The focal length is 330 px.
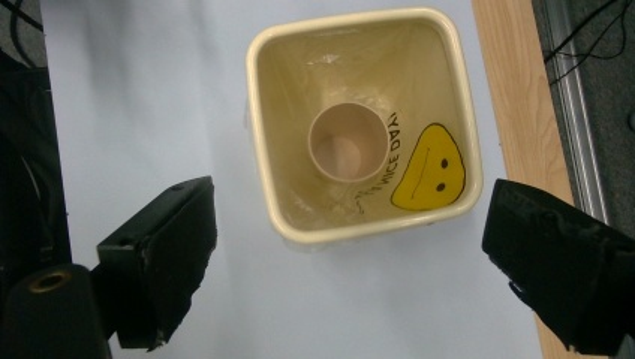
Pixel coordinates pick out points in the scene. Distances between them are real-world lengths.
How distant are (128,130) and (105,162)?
42 millimetres

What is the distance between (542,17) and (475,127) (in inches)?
48.03

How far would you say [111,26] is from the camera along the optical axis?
36.3cm

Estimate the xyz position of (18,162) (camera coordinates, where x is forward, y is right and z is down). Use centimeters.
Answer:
(36.8, -33.9, -1.9)

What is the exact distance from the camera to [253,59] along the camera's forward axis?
226 mm

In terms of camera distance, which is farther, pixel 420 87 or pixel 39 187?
pixel 39 187

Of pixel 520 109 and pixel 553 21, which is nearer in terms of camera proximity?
pixel 520 109

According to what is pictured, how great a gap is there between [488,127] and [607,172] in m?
1.041

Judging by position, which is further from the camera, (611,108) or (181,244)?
(611,108)

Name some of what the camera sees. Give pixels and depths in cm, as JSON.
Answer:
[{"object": "bin", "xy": [360, 228], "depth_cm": 22.5}, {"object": "cup", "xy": [348, 141], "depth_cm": 36.9}]

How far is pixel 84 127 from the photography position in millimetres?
354

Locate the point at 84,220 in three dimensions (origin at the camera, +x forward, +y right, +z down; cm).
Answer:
(34.8, -25.0, 4.5)

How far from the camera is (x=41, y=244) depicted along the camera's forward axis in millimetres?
365

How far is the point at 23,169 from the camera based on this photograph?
0.369 m

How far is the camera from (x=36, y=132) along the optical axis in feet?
1.272

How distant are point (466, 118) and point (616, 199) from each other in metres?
1.239

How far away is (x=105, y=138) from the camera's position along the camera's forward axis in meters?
0.355

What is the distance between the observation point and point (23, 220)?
13.95 inches
